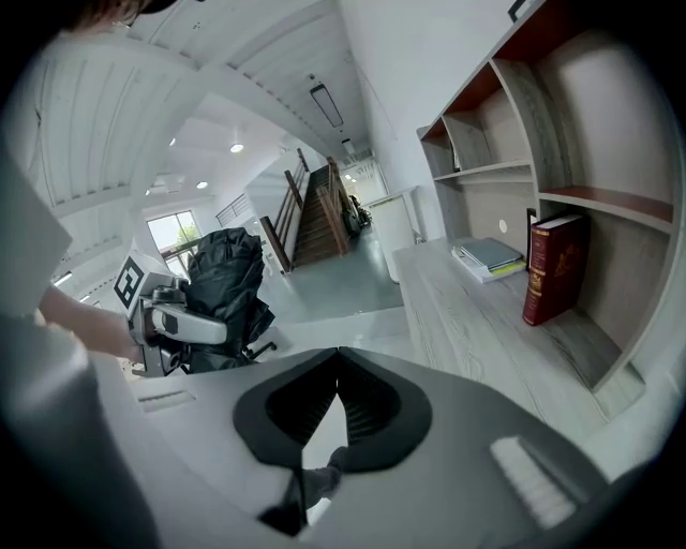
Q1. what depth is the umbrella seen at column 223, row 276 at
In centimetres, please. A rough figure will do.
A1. 16 centimeters

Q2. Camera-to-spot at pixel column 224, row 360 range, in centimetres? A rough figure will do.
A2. 16 centimeters

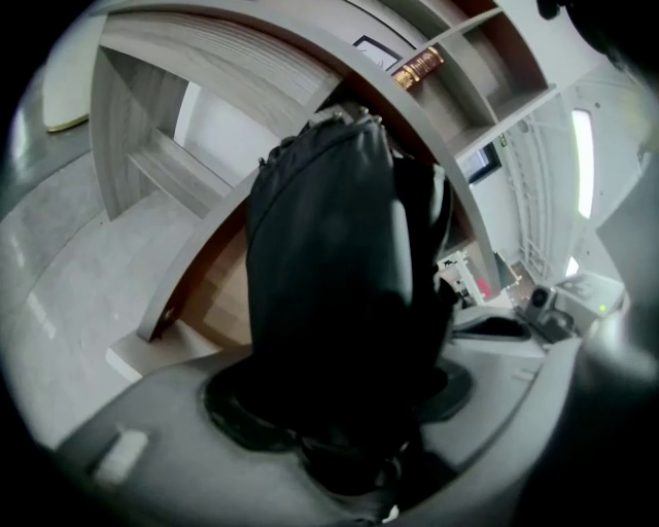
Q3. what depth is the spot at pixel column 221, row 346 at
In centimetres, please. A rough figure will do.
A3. 12 centimeters

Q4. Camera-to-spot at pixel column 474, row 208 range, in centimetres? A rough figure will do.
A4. 9 centimeters

